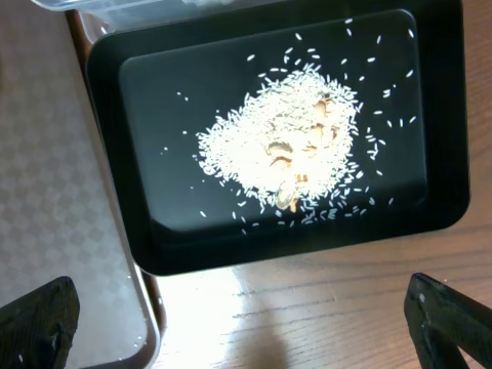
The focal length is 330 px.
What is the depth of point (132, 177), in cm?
28.5
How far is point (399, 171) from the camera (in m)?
0.296
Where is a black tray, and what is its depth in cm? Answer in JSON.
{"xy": [422, 221], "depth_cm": 28.6}
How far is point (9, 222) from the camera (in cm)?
29.8
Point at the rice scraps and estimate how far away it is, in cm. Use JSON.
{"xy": [284, 149], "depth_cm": 28.1}
